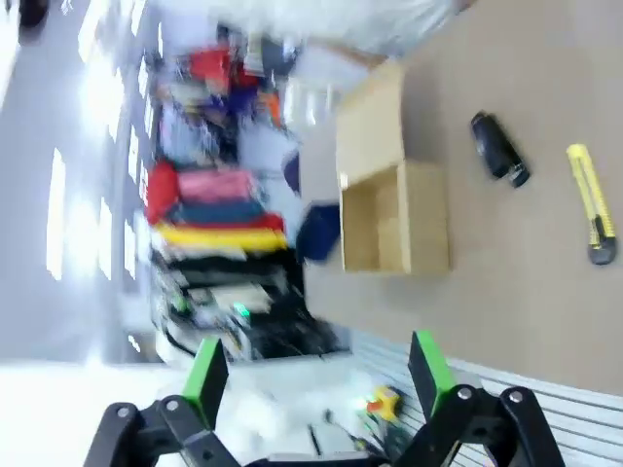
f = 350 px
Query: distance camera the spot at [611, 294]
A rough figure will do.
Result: Approx. 0.29 m.
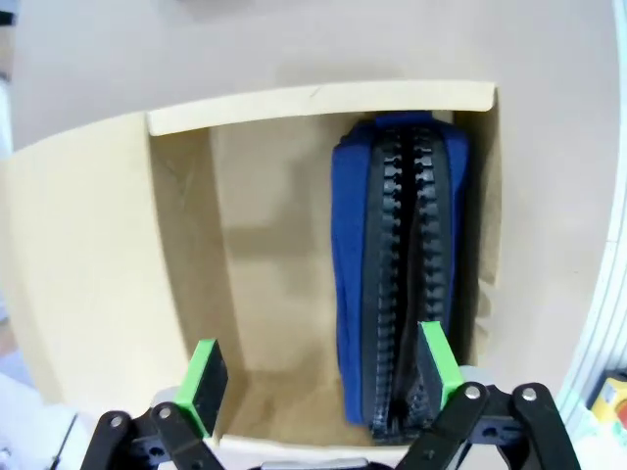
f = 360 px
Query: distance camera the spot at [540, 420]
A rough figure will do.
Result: Approx. 0.08 m.
